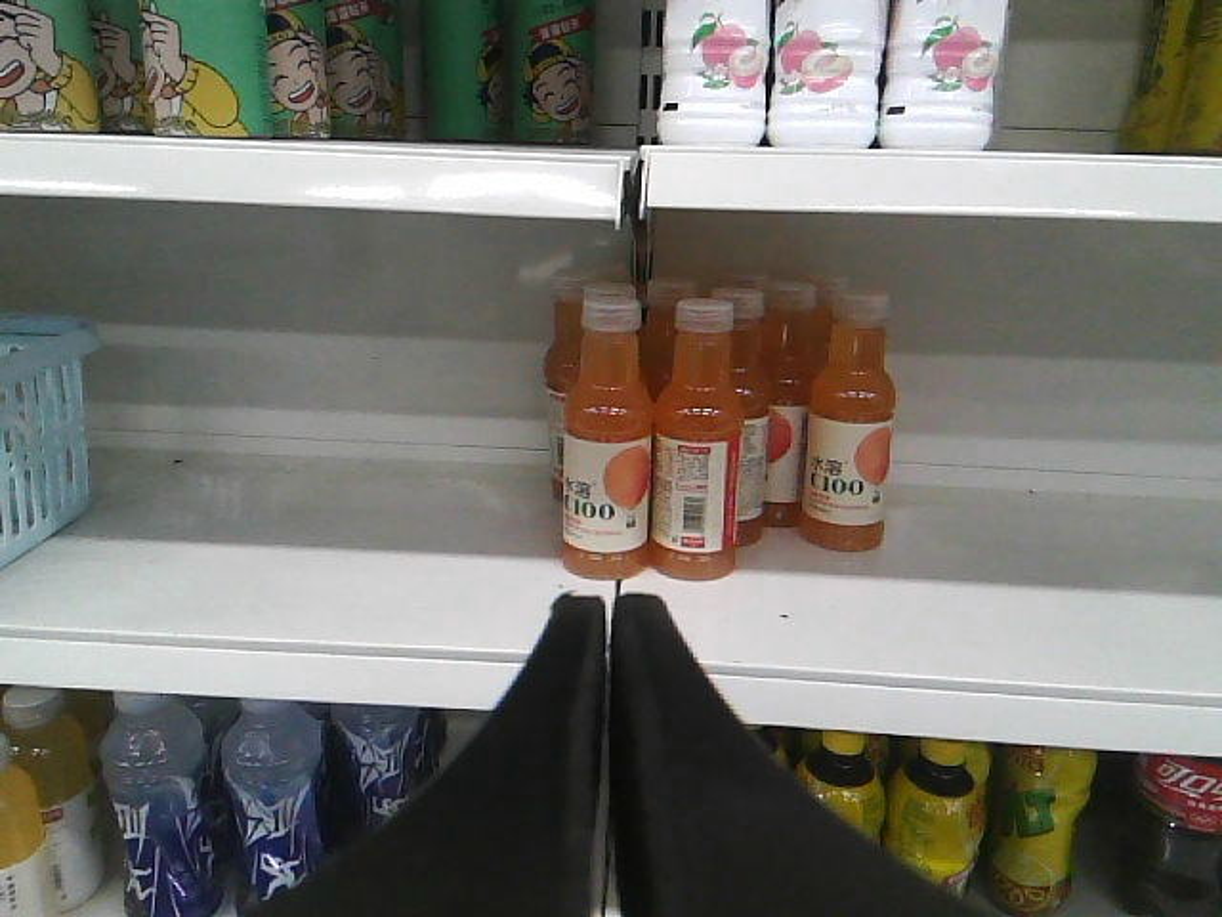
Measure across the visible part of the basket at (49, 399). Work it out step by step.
Real span: about 17.0 cm
Opposite edges: (49, 318), (49, 535)
Apparent span = 535 - 318 = 217 px
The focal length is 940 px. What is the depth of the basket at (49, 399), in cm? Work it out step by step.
Distance from the camera = focal length * real span / apparent span = 940 * 17.0 / 217 = 73.6 cm
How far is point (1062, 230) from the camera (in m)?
0.80
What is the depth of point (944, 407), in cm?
85.4
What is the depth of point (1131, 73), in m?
0.76
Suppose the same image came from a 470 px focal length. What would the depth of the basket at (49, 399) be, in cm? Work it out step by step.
Distance from the camera = focal length * real span / apparent span = 470 * 17.0 / 217 = 36.8 cm
